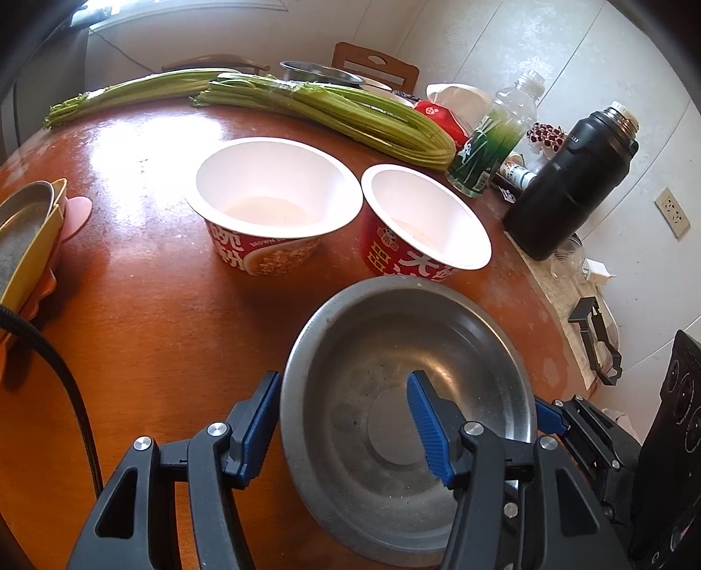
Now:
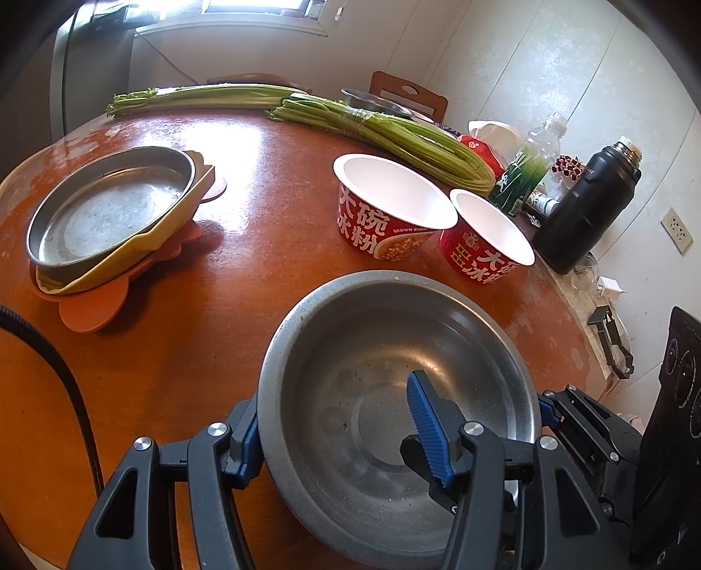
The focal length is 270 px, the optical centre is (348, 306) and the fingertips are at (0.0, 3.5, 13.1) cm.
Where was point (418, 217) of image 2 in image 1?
[318, 212]
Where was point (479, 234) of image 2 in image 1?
[394, 230]
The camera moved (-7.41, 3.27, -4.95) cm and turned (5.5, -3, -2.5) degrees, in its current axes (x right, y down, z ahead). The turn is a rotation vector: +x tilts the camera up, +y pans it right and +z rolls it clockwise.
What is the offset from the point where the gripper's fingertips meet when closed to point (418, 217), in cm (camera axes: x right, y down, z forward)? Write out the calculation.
In image 1: (318, 212)
Lens distortion: small
With the camera's turn undone = (318, 212) rotated by (-5.5, 3, 2.5) degrees = (336, 240)
Parallax in x = 336 - 418 = -82 px
Pixels from centre = 336 - 348 = -12 px
Depth = (focal length * move right - pixels from centre * move ahead) / parallax = (270 * (-7.41) - (-12) * (-4.95)) / (-82) = (-2000.7 - 59.4) / (-82) = -2060.1 / (-82) = 25.1 cm
Right of the camera ≈ 7.0 cm
Down from the camera ≈ -8.9 cm
From the fingertips = (right, down, depth) - fingertips = (7.0, -8.9, 25.1) - (0.0, 3.5, 13.1) = (7.0, -12.4, 12.0) cm
Would closing now pinch that exact spot? no
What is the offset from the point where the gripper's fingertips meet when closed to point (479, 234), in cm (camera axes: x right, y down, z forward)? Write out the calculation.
In image 1: (394, 230)
Lens distortion: too large to triangulate
Estimated depth ≈ 20.0 cm
Right of the camera ≈ 10.9 cm
Down from the camera ≈ -6.0 cm
From the fingertips = (right, down, depth) - fingertips = (10.9, -6.0, 20.0) - (0.0, 3.5, 13.1) = (10.9, -9.5, 6.9) cm
Would closing now pinch that exact spot? no
